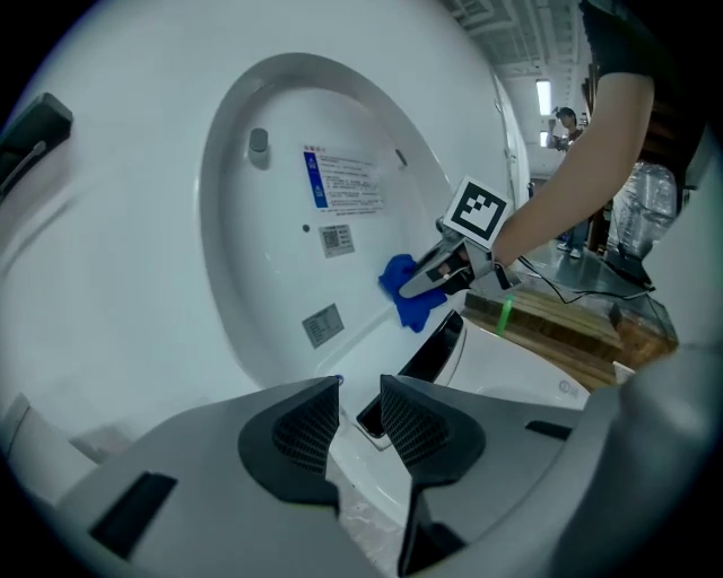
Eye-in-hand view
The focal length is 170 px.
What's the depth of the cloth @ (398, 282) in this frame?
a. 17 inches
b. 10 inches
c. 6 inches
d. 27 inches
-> b.
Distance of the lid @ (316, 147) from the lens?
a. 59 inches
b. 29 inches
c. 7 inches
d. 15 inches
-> c.
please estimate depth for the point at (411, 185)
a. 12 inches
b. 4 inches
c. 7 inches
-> a.
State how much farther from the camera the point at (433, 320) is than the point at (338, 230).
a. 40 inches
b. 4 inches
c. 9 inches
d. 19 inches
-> b.
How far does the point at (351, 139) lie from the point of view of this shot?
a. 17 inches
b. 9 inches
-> b.
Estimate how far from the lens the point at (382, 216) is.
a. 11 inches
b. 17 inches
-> a.
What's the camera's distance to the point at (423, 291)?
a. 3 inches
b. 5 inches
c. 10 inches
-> c.
